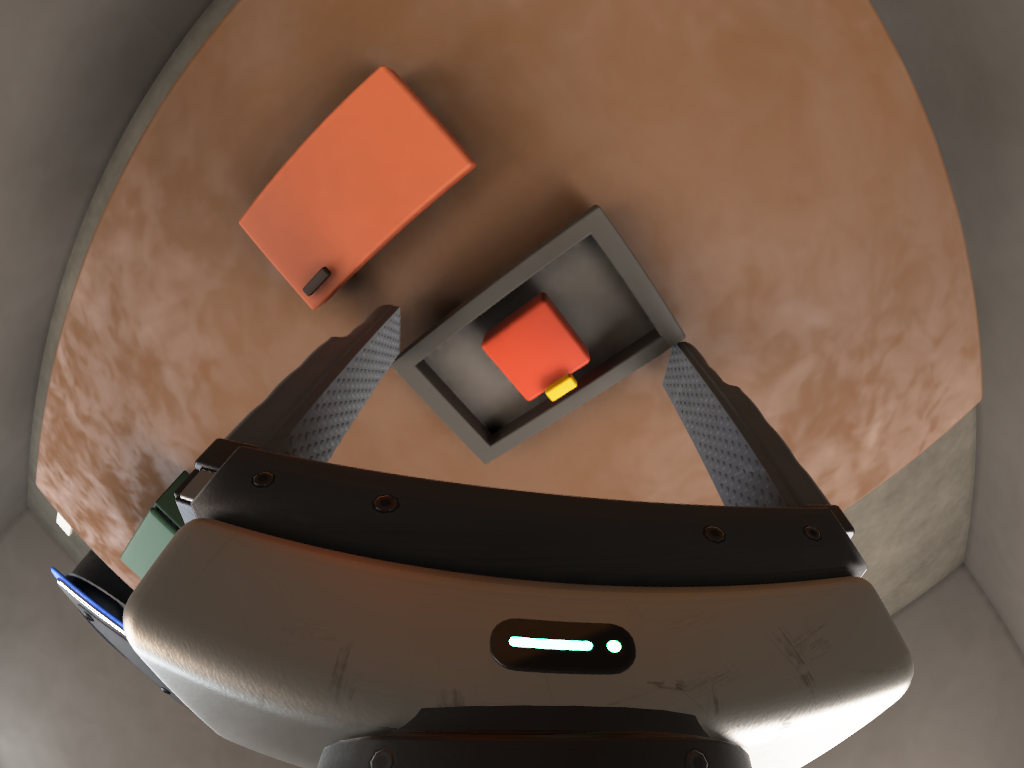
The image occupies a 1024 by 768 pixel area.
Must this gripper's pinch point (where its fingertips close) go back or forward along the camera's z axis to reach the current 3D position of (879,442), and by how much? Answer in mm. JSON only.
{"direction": "forward", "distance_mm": 26}

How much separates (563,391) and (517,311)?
1.64 inches

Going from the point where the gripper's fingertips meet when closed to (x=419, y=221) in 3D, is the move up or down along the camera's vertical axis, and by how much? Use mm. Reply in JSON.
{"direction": "up", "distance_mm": 57}

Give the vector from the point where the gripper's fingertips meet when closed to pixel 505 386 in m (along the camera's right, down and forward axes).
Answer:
(-0.015, 0.019, 0.016)

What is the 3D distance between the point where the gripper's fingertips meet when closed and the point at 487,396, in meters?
0.039

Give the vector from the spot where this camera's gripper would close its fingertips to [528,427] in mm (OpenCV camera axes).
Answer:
(-3, 39, 12)

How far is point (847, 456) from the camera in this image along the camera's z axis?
239mm

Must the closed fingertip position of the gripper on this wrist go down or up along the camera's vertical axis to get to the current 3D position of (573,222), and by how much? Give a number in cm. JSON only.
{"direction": "up", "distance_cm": 4.9}

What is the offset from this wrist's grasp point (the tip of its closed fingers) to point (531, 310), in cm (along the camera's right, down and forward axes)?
(-0.3, -1.3, -1.8)

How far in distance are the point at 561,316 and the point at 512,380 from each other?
1.44 inches

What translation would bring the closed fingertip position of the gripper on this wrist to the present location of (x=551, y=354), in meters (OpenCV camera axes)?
(0.006, 0.005, -0.010)

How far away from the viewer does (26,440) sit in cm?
141.2

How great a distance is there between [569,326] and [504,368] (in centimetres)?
3.5

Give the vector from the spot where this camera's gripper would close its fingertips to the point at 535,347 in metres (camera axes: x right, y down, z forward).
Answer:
(-0.001, 0.002, -0.011)

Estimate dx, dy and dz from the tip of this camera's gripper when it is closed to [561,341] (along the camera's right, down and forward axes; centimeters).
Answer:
(1.0, -0.1, -1.3)

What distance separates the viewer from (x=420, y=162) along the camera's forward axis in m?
0.163

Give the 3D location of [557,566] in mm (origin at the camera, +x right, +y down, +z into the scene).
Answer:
(7, 28, 64)

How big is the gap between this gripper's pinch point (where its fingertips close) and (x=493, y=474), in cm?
8.9

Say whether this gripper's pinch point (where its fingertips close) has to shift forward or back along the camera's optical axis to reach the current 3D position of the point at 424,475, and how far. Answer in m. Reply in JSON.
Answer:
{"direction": "forward", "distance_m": 0.053}

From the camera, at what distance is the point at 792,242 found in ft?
0.607
